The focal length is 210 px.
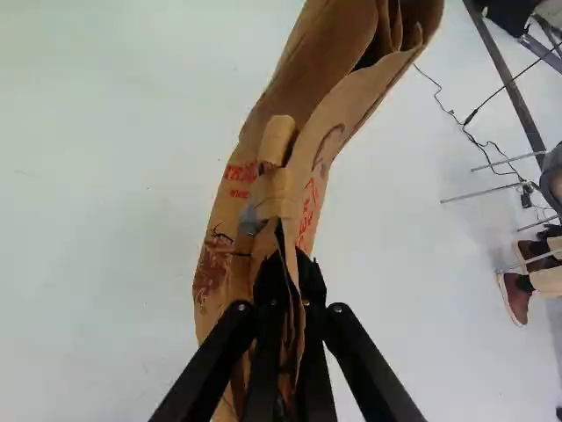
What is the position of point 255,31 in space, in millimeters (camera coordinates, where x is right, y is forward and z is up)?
(-213, 1304, 1182)

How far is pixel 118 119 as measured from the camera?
0.870m

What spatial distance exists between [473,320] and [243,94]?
171.5cm

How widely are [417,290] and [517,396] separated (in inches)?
31.59

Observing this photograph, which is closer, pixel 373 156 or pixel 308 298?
pixel 308 298

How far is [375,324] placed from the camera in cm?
91.9

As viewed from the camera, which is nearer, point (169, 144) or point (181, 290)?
point (181, 290)

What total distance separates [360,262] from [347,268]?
81 mm

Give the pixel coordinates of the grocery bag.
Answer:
[325,150]

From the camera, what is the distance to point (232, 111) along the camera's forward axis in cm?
105.8

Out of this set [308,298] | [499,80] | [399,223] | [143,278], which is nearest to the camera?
[308,298]

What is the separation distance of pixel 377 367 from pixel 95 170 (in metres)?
1.063

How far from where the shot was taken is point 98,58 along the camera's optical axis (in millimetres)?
930

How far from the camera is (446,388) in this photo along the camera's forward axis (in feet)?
3.023

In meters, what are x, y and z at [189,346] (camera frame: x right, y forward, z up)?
(-0.334, 0.697, -0.427)

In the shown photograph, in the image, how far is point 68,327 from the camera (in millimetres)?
619

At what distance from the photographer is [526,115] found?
219.6 centimetres

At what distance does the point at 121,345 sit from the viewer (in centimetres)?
64.5
